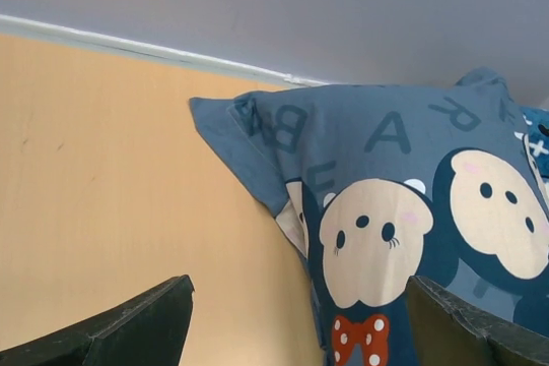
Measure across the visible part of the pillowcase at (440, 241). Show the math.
Real span ≈ 28.3 cm
Opposite edges: (313, 292), (547, 199)
Apparent span = √((547 − 313)² + (292 − 199)²) = 252 px
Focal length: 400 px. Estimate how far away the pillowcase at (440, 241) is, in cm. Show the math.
Depth = focal length × real span ÷ apparent span = 400 × 28.3 ÷ 252 = 44.9 cm
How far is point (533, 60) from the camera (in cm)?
72.9
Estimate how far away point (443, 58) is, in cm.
68.4
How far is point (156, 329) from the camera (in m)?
0.118
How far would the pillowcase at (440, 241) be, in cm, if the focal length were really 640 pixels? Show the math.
Depth = focal length × real span ÷ apparent span = 640 × 28.3 ÷ 252 = 71.9 cm
